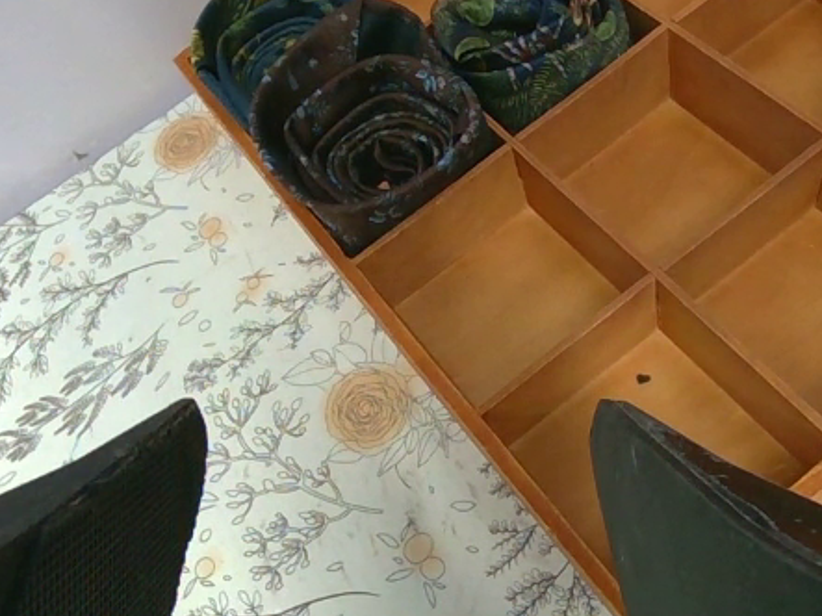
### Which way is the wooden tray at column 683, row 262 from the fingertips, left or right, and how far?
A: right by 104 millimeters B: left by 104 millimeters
A: right by 104 millimeters

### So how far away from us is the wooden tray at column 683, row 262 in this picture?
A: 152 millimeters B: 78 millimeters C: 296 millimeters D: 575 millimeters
C: 296 millimeters

